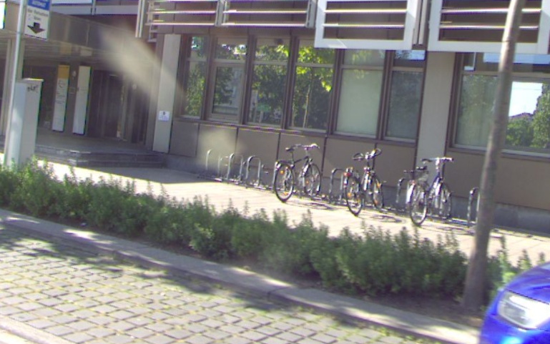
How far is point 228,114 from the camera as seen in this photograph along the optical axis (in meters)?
17.6

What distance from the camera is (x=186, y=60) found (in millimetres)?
18286

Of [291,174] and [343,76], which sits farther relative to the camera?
[343,76]

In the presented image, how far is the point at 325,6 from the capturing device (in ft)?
47.2

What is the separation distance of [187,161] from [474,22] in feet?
26.1

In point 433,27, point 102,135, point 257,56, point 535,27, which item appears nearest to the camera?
point 535,27

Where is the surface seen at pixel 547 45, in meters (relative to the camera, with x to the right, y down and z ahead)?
(4.63, -2.06, 11.78)

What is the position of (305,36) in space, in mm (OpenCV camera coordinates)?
(689, -2957, 15961)

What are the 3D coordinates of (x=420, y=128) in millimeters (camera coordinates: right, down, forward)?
(2969, -854, 14210)

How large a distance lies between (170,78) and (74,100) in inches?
317

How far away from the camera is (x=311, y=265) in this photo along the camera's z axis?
741 cm

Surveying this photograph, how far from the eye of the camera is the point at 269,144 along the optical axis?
16.5 meters

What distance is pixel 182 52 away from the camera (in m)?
18.2

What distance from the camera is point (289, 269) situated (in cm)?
735

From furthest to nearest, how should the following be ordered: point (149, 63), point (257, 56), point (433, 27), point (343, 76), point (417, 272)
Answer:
point (149, 63), point (257, 56), point (343, 76), point (433, 27), point (417, 272)

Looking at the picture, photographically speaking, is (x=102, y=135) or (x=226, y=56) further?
(x=102, y=135)

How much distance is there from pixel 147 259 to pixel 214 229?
0.88m

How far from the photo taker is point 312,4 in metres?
14.5

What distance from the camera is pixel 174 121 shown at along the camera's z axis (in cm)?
1824

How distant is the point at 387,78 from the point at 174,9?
6.44 metres

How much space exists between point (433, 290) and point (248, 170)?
8.69 m

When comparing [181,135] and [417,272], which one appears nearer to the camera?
[417,272]

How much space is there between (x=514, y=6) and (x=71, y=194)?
5891mm
